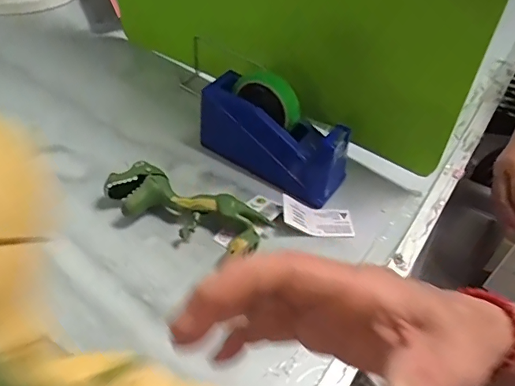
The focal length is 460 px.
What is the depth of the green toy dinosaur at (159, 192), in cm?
55.3
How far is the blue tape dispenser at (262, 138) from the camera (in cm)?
61.3
